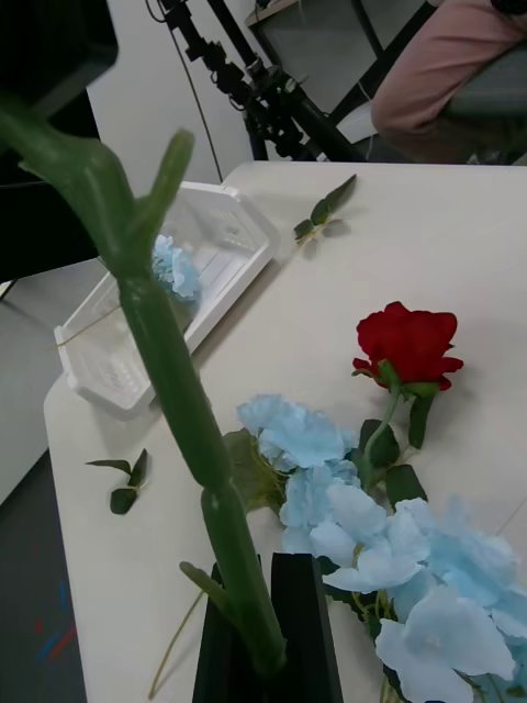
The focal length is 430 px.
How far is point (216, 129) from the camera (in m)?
2.289
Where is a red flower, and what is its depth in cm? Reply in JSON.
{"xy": [417, 345], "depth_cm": 34.1}
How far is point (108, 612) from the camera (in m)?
0.489
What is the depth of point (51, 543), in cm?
205.3
